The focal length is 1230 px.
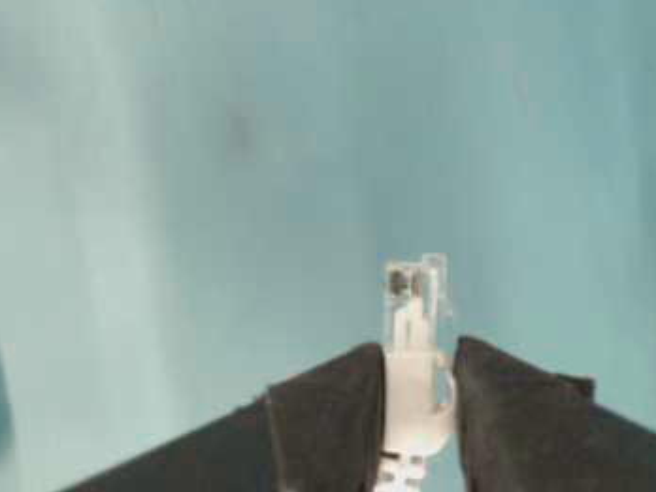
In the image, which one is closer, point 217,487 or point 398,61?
point 217,487

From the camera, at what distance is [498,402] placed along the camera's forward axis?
119 millimetres

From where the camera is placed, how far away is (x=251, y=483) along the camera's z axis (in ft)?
0.304

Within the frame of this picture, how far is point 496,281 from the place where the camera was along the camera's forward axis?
223 mm

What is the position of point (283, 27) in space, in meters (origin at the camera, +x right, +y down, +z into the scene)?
(-0.008, -0.039, 0.225)

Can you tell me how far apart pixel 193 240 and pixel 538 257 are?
0.065 metres

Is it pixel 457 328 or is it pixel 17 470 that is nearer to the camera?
pixel 457 328

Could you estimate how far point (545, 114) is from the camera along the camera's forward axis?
0.218 meters

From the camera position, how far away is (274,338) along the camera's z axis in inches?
9.20

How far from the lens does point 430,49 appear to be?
220 mm

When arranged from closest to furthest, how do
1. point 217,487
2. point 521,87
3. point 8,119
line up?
point 217,487 → point 521,87 → point 8,119

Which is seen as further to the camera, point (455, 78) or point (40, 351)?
point (40, 351)

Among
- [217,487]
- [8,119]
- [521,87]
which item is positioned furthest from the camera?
[8,119]

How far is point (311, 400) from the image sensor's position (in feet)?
0.392

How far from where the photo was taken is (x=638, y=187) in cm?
21.6

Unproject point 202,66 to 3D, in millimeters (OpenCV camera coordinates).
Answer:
(-23, -33, 229)

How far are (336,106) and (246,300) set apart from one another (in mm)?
40

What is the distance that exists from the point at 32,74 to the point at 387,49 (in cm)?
6.7

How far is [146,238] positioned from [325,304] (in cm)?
3.6

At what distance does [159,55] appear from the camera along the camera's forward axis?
23.1cm

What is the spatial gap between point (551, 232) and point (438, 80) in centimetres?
3.4

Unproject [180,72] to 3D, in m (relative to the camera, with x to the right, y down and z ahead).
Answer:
(-0.027, -0.032, 0.230)

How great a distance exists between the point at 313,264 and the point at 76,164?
49 mm
